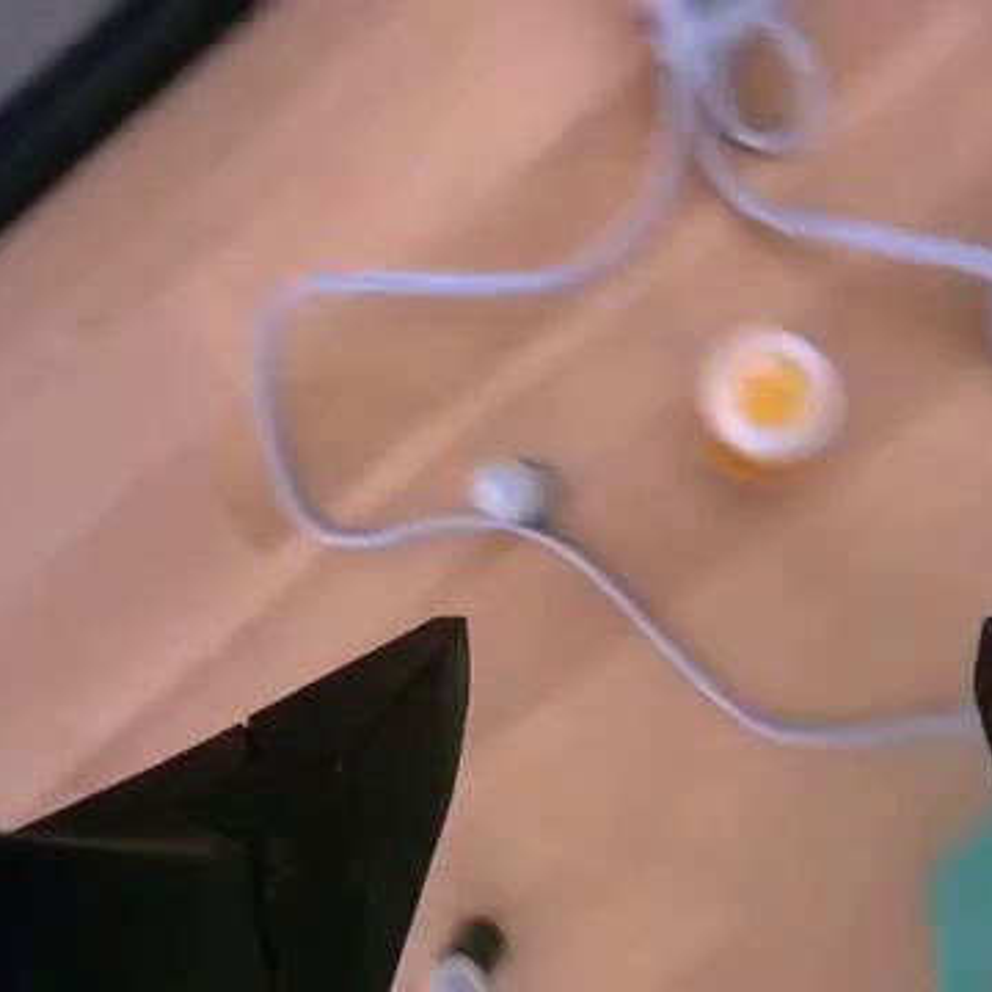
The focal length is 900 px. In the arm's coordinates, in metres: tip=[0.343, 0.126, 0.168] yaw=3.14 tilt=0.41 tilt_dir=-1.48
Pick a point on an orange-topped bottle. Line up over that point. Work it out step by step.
Orange-topped bottle: at (770, 392)
Where the gripper would land: (673, 598)
Gap right in the image ≈ 0.019 m
Gap up in the image ≈ 0.047 m
Image right, in the arm's axes = (cos(yaw), sin(yaw)) = (cos(3.14), sin(3.14)) = (-1.000, 0.002)
Image up, in the arm's axes = (-sin(yaw), cos(yaw)) = (-0.002, -1.000)
Move = gap right × image right + gap up × image up = 0.019 × (-1.000, 0.002) + 0.047 × (-0.002, -1.000) = (-0.019, -0.047) m
Target = tip + move = (0.343, 0.126) + (-0.019, -0.047) = (0.324, 0.079) m
Length of the move = √((-0.019)² + (-0.047)²) = 0.051 m
Lined up to begin with (within 0.02 m)? 0.051 ≥ 0.02, so no
